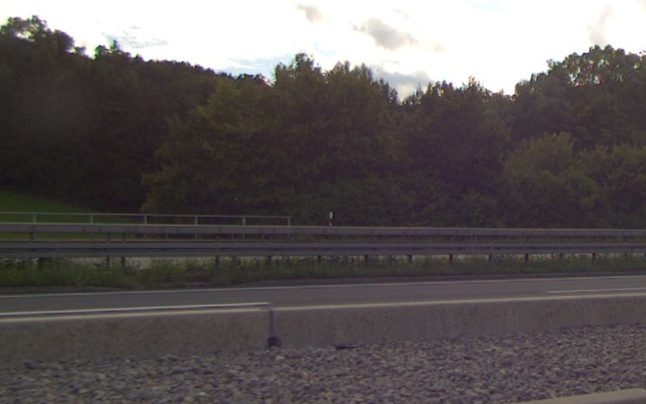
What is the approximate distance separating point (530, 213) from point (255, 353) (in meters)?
40.4

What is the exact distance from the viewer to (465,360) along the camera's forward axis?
4.36 metres

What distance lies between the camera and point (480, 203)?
138 feet

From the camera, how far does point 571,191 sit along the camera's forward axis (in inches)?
1761

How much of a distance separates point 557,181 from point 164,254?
97.8 ft

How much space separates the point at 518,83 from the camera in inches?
2778

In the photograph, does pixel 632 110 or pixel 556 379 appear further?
pixel 632 110

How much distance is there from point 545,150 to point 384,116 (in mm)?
11451

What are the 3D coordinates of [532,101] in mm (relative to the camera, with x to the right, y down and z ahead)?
(18910, -8863, 68920)

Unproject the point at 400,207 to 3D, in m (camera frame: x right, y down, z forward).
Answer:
(4.11, 0.30, 41.11)

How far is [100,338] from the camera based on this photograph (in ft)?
15.2

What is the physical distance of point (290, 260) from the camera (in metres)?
20.2

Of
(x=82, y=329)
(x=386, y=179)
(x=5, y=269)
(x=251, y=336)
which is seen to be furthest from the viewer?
(x=386, y=179)

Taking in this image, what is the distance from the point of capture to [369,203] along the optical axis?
3994 cm

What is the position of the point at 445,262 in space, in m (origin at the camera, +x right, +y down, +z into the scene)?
(3.41, 1.62, 21.50)

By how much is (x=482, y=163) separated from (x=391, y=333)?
38.9m

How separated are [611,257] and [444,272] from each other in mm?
6262

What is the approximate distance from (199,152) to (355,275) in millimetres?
22272

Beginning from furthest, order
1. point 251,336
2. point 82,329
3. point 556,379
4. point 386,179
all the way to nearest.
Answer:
1. point 386,179
2. point 251,336
3. point 82,329
4. point 556,379

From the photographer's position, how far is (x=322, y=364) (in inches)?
171

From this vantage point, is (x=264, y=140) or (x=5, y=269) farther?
(x=264, y=140)

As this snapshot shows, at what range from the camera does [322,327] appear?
198 inches

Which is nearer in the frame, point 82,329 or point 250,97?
point 82,329
